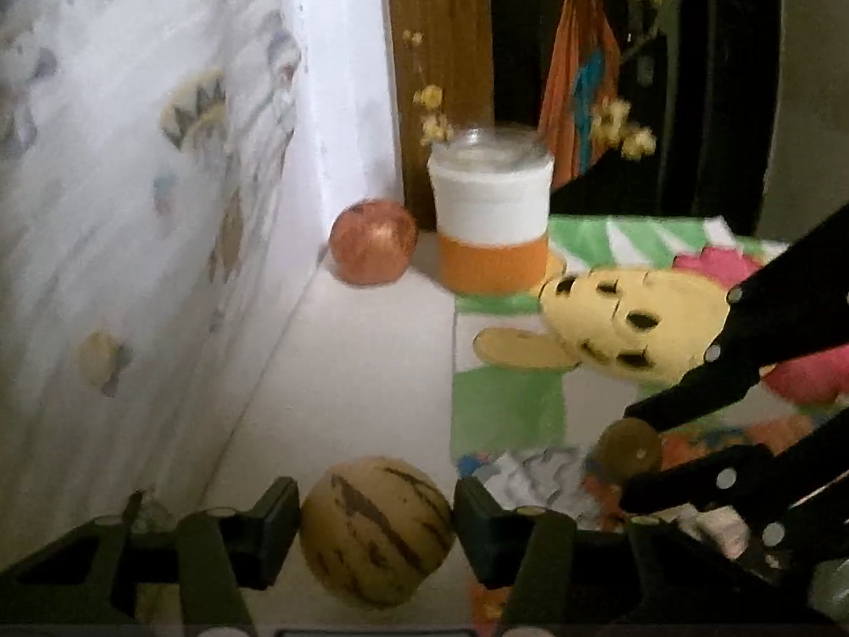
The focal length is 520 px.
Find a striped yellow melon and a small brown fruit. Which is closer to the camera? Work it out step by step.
Striped yellow melon: at (376, 522), depth ≈ 15.1 cm
Small brown fruit: at (372, 239), depth ≈ 36.3 cm
Depths: 15.1 < 36.3
Closer to the camera: striped yellow melon
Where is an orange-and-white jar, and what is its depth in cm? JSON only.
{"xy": [493, 176], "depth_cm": 31.0}
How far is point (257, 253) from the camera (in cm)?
22.8
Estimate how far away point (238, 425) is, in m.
0.275
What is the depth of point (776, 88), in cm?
103.1
